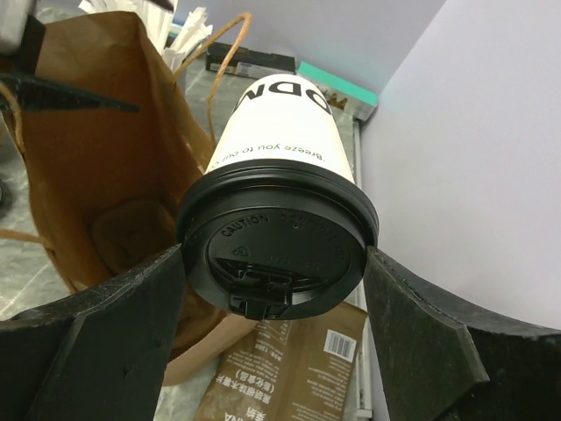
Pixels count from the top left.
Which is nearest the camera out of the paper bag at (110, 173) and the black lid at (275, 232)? the black lid
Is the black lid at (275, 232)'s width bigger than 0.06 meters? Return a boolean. true
